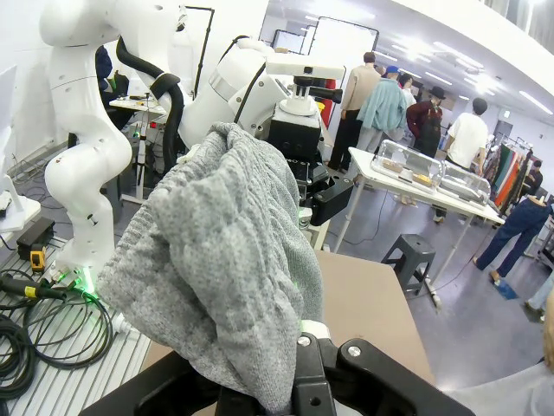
| the surface at (345, 151) depth from viewpoint | 429 centimetres |
| the surface at (417, 319) depth from viewpoint | 203 centimetres |
| the surface at (518, 109) depth from viewpoint | 441 centimetres |
| the surface at (247, 363) depth from viewpoint | 8 centimetres |
